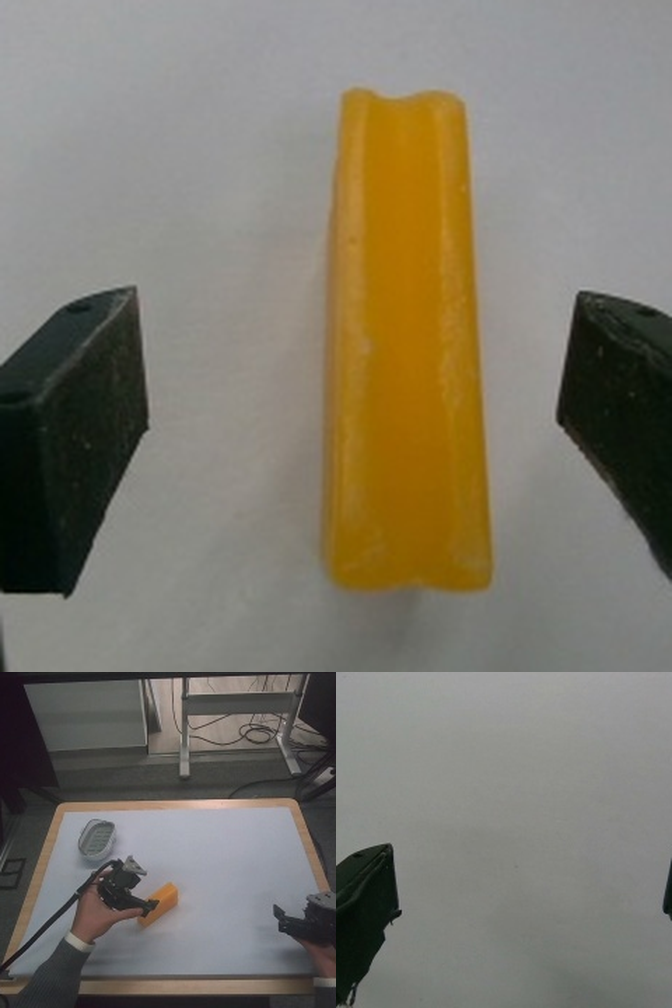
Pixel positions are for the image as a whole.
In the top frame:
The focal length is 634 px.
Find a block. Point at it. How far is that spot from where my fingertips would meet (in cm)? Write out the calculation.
Where the fingertips would meet: pixel (341, 319), depth ≈ 10.8 cm
Block: pixel (405, 347), depth ≈ 12.5 cm
Forward = object depth - fingertip depth = 12.5 - 10.8 = 1.7 cm
Right of the fingertips ≈ 1.3 cm
Down from the fingertips ≈ 0.5 cm
Distance = √(forward² + right² + down²) = √(1.7² + 1.3² + 0.5²) = 2.2 cm
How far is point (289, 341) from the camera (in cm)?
19.8
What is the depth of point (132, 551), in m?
0.178
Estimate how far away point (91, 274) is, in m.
0.204
